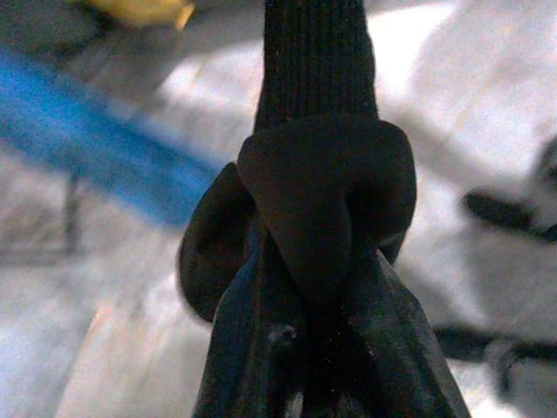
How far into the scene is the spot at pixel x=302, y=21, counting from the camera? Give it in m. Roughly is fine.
0.09 metres
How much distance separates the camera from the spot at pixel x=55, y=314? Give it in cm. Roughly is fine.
89 centimetres
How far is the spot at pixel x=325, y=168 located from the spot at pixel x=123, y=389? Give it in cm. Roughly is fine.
96 centimetres
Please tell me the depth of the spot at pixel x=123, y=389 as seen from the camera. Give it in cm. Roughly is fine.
82 centimetres
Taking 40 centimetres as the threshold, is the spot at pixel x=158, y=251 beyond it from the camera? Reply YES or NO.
YES
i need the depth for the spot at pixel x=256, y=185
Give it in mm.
73 millimetres
